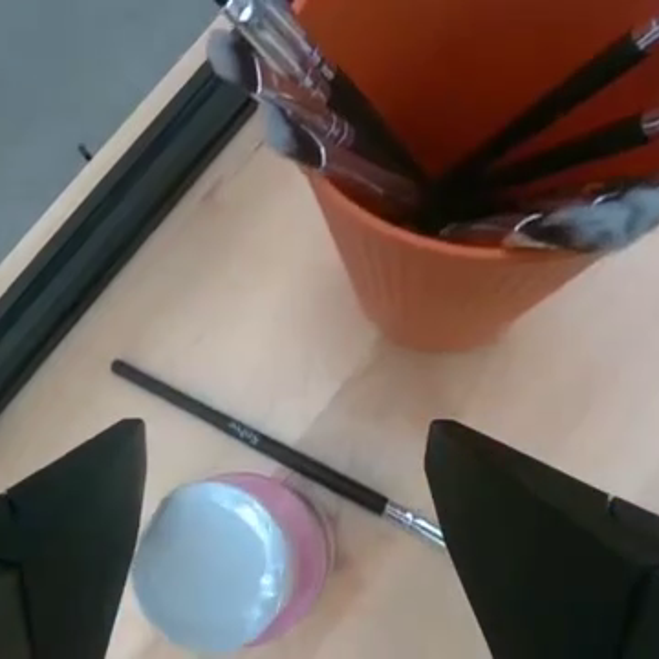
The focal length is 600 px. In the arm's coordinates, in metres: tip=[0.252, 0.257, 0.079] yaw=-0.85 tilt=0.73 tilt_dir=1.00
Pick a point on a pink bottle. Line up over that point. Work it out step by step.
Pink bottle: at (218, 586)
Where the gripper would land: (344, 485)
Offset right in the image ≈ -0.012 m
Offset up in the image ≈ -0.024 m
Image right, in the arm's axes = (cos(yaw), sin(yaw)) = (cos(-0.85), sin(-0.85)) = (0.660, -0.751)
Image up, in the arm's axes = (-sin(yaw), cos(yaw)) = (0.751, 0.660)
Move = offset right × image right + offset up × image up = -0.012 × (0.660, -0.751) + (-0.024) × (0.751, 0.660) = (-0.026, -0.007) m
New position = tip + move = (0.252, 0.257) + (-0.026, -0.007) = (0.226, 0.250) m
Distance to move = √((-0.026)² + (-0.007)²) = 0.027 m
Lined up to begin with (within 0.02 m)? 0.027 ≥ 0.02, so no
